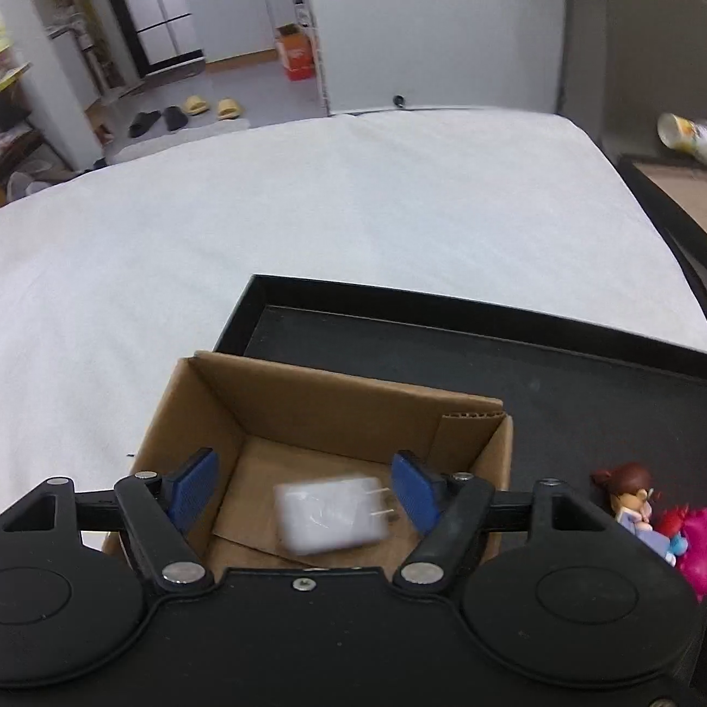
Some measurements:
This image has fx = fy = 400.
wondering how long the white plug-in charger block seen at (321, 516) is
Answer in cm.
At its longest, the white plug-in charger block seen at (321, 516) measures roughly 5.7 cm.
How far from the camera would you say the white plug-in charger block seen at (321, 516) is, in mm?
Seen from the camera, the white plug-in charger block seen at (321, 516) lies at a depth of 194 mm.
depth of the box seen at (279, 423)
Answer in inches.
The camera is separated from the box seen at (279, 423) by 7.9 in.
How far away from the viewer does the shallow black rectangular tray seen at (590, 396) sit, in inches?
The estimated depth of the shallow black rectangular tray seen at (590, 396) from the camera is 8.8 in.
